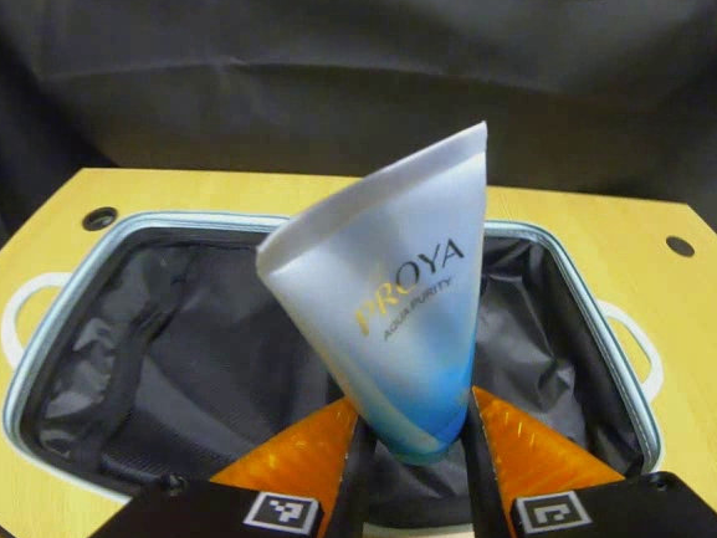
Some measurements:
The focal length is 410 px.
Between the spot at pixel [544, 257] and the suitcase seen at [193, 360], the one that lies farther from the camera is the spot at pixel [544, 257].
Along the camera's viewing axis, the cream tube seen at [392, 297] is 0.079 meters out.
Comparing the spot at pixel [122, 216] and the spot at pixel [491, 49], the smaller distance from the camera belongs to the spot at pixel [491, 49].
The cream tube seen at [392, 297] lies at a distance from the suitcase seen at [193, 360] of about 0.250 meters.
In camera coordinates, the spot at pixel [134, 266] has a depth of 0.341 meters.
